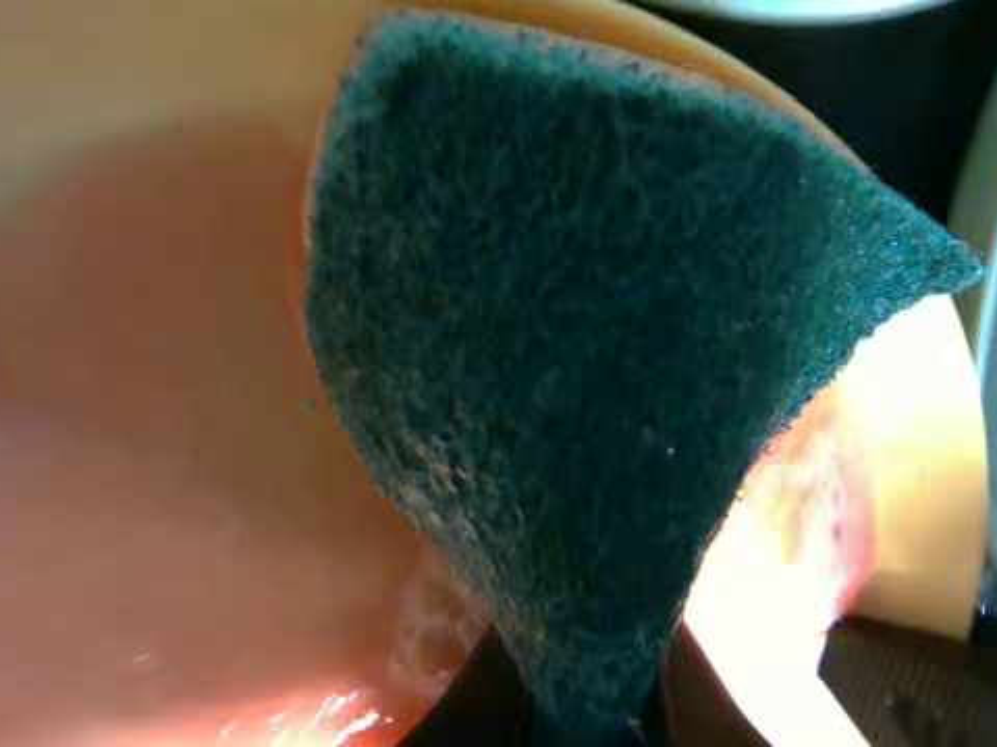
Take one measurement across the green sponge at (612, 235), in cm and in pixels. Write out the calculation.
True size ≈ 6.2 cm
Edge pixels: (406, 508), (725, 87)
Size in pixels = √((725 - 406)² + (508 - 87)²) = 528 px
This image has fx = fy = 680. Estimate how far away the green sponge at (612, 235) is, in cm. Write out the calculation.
Depth = focal length · true size / size in pixels = 680 · 6.2 / 528 = 8.0 cm
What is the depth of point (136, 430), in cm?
8.4
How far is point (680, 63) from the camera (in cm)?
7.6
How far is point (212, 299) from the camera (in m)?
0.081
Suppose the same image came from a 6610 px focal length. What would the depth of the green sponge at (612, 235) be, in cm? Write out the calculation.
Depth = focal length · true size / size in pixels = 6610 · 6.2 / 528 = 77.6 cm
